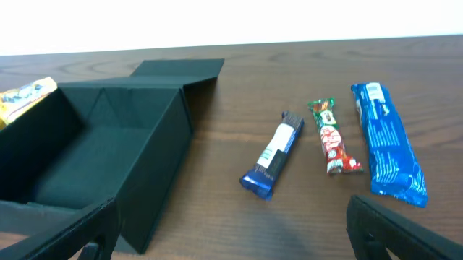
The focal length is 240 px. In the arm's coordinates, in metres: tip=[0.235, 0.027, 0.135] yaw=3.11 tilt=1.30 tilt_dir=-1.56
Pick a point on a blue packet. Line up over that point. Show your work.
Blue packet: at (398, 175)
Where the gripper would land: below the picture
Gap right in the picture ≈ 0.152 m
Gap up in the picture ≈ 0.097 m
Picture right, in the arm's axes = (cos(yaw), sin(yaw)) = (cos(3.11), sin(3.11)) = (-1.000, 0.032)
Picture up, in the arm's axes = (-sin(yaw), cos(yaw)) = (-0.032, -1.000)
Move = gap right × picture right + gap up × picture up = 0.152 × (-1.000, 0.032) + 0.097 × (-0.032, -1.000) = (-0.155, -0.092) m
Goal = tip + move = (0.235, 0.027) + (-0.155, -0.092) = (0.080, -0.065) m
Distance to move = √((-0.155)² + (-0.092)²) = 0.180 m
Lined up already (within 0.02 m)? 0.180 ≥ 0.02, so no
